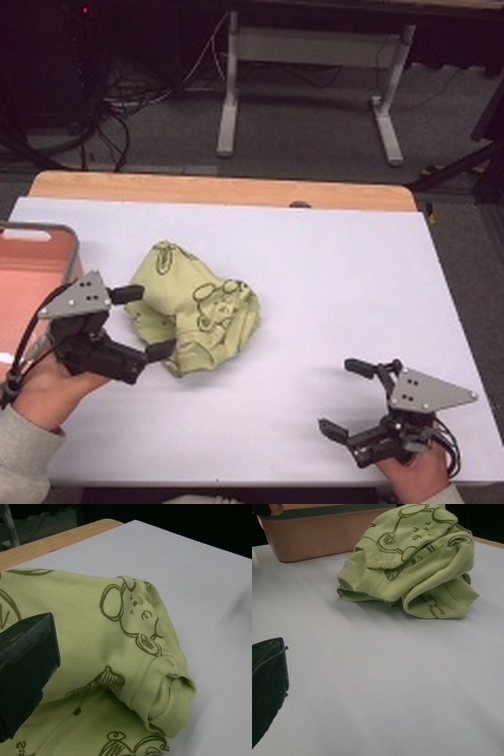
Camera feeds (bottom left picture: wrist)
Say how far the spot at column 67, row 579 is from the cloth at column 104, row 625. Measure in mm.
47
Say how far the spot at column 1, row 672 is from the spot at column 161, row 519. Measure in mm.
1205
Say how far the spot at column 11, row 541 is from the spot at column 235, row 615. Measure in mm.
1872
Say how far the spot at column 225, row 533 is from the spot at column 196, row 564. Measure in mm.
560
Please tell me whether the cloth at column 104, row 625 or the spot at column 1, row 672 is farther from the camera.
cloth at column 104, row 625
